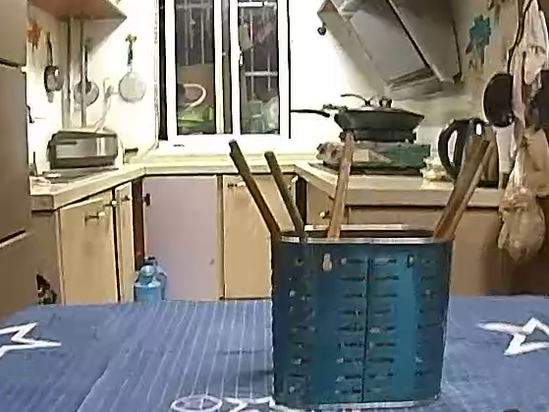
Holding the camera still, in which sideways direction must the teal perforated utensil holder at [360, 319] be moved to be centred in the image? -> left
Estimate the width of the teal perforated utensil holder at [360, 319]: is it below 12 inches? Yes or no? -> yes
